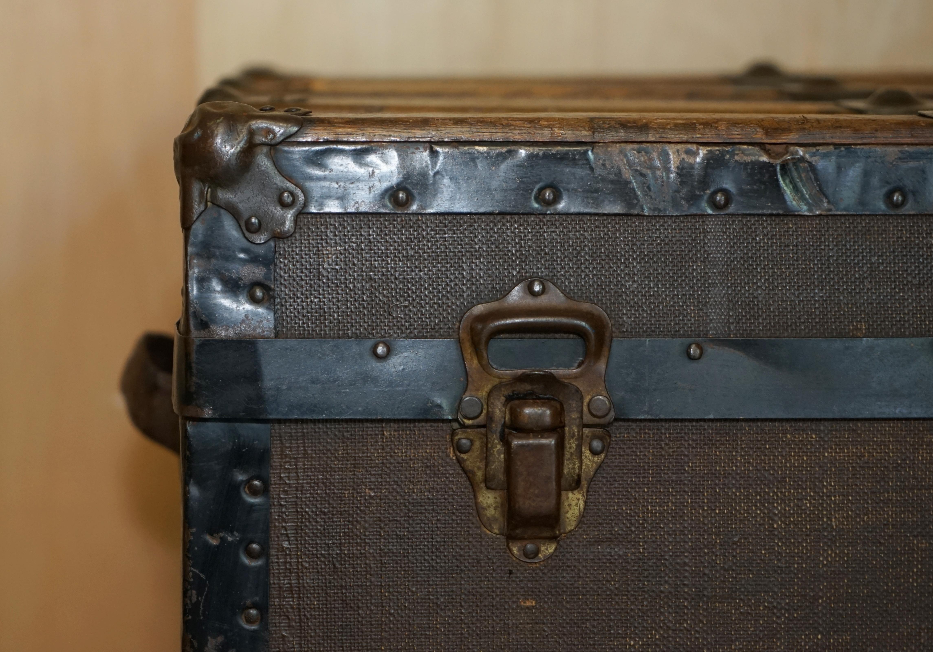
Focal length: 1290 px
Distance from camera: which is greater, the spot at pixel (930, 494) or the spot at pixel (41, 187)?
Answer: the spot at pixel (41, 187)
Of the spot at pixel (42, 101) and the metal corner bracket, which sits deeper in the scene?
Answer: the spot at pixel (42, 101)
Please determine how far apart the metal corner bracket near (238, 167) and the brass latch near (534, 419) are.
Answer: roughly 0.157 metres
From where this photo was taken, how far away is the brass latch?
Answer: roughly 0.527 metres
The spot at pixel (42, 101) is how far from the spot at pixel (41, 187)?
Answer: roughly 0.049 metres
